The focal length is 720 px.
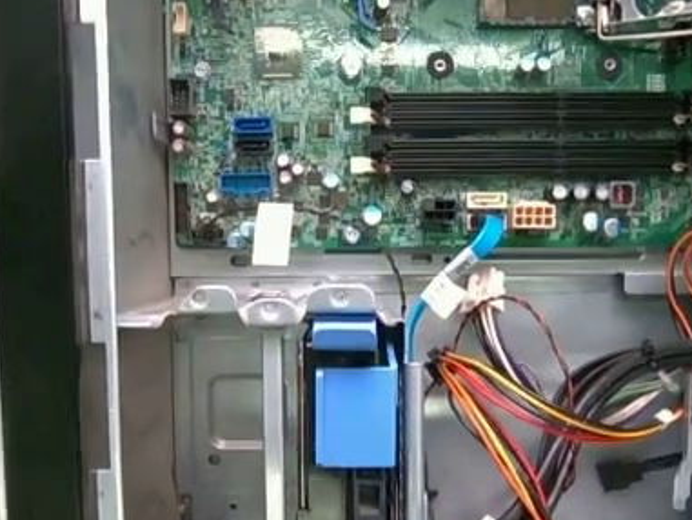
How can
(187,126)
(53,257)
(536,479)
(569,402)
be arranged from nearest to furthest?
(53,257)
(536,479)
(569,402)
(187,126)

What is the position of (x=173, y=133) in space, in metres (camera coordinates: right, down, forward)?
(-0.076, -0.055, 0.321)

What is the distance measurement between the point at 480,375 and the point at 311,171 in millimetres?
116

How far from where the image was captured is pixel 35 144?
168 mm

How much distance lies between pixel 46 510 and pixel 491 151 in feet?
0.749

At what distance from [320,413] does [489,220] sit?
5.11 inches

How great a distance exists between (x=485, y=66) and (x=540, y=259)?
90 mm

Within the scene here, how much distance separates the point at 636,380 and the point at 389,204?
132 millimetres

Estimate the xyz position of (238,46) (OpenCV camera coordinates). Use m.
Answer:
(-0.047, -0.093, 0.323)

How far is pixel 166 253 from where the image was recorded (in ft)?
1.060

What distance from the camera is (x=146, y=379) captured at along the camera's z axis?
0.947ft

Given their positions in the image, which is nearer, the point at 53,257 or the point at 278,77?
the point at 53,257

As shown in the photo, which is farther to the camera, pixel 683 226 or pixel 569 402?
pixel 683 226

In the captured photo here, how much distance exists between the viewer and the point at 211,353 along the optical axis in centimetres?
33.9

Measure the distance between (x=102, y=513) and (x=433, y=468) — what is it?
196mm

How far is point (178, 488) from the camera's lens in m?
0.335

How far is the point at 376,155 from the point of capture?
30.8 cm

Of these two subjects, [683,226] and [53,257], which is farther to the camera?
[683,226]

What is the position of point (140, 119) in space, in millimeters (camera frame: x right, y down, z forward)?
(-82, -56, 289)

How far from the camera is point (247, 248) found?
1.075ft

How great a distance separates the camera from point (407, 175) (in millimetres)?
318

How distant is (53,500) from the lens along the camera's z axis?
0.168m

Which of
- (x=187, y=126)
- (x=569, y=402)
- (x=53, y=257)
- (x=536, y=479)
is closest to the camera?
(x=53, y=257)
